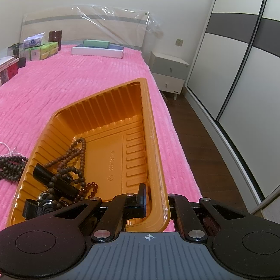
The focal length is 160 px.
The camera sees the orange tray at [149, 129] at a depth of 168 mm.
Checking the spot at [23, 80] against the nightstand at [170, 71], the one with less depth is the spot at [23, 80].
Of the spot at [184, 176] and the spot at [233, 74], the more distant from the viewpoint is the spot at [233, 74].
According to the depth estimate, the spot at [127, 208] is 86 mm from the camera.
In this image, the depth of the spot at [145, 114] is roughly 193 mm.
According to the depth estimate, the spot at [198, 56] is 1701 mm from the camera.
